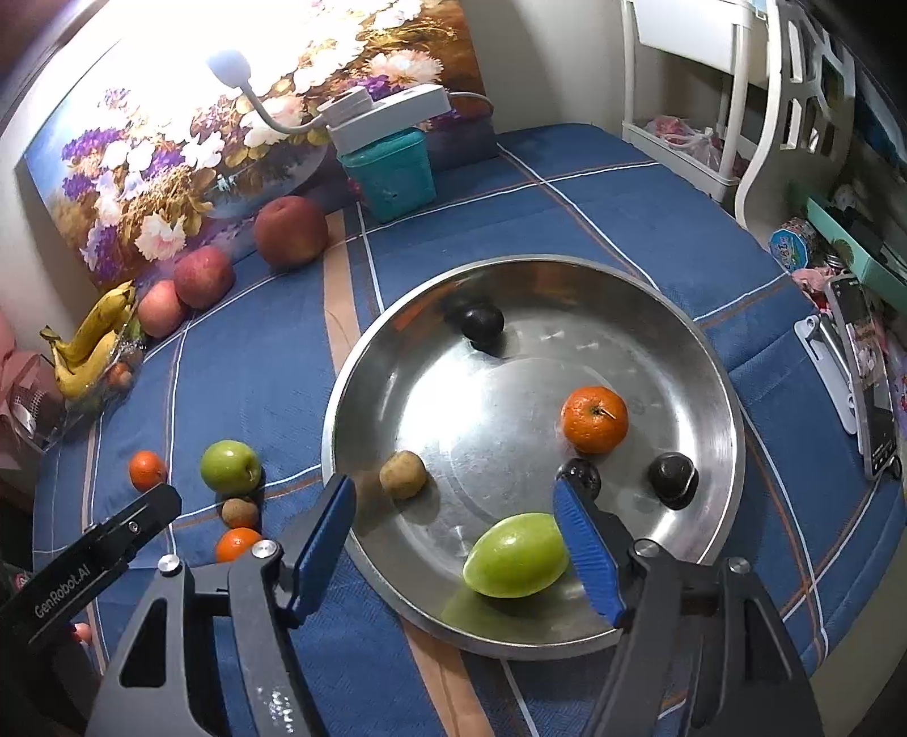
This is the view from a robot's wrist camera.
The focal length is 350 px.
If the tangerine seen at (594,419) is dragged toward the kiwi, which side of the tangerine seen at (594,419) leads, right or left?
Answer: left
Does a band rising from the image's bottom edge touch the tangerine seen at (594,419) before it touches the green apple?
Answer: no
Counting pixel columns from the left edge, does the kiwi sit in a lower-numbered column than the tangerine seen at (594,419)?
Answer: yes
If this image loads line by line from the bottom up, which of the tangerine seen at (594,419) or the green apple appears on screen first?
Answer: the green apple
